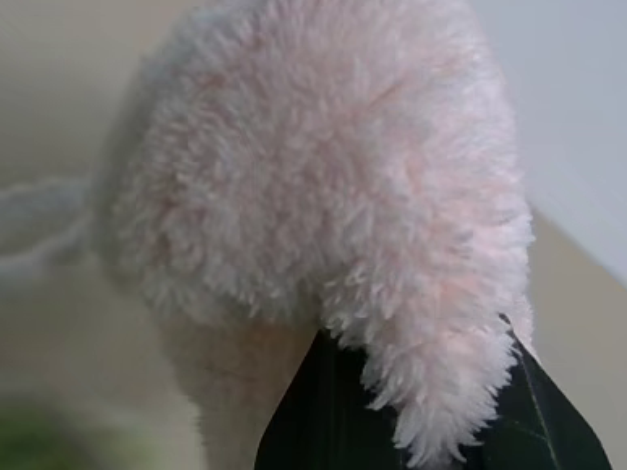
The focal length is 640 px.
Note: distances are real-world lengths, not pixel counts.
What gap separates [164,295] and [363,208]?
2.8cm

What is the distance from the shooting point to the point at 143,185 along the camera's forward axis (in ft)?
0.249

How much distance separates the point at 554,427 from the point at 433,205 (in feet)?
0.084

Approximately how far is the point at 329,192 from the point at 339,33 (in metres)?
0.019

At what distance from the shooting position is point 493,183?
0.230 feet

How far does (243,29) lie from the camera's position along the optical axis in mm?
73

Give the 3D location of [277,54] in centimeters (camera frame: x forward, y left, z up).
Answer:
(7.2, 0.4, 2.0)

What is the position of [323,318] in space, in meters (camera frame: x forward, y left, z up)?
(0.068, -0.001, -0.009)

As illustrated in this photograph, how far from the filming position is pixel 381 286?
6.4cm

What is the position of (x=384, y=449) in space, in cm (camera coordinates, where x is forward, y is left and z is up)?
(6.0, -0.7, -2.1)

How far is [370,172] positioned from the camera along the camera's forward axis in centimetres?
6.6

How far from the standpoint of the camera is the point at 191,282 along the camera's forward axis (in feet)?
0.249

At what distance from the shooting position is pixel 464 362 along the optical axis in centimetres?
6.3

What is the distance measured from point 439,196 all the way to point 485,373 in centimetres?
1.9

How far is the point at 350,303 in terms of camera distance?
6.5 cm

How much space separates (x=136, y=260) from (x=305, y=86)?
0.029 meters

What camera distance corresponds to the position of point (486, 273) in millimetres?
66
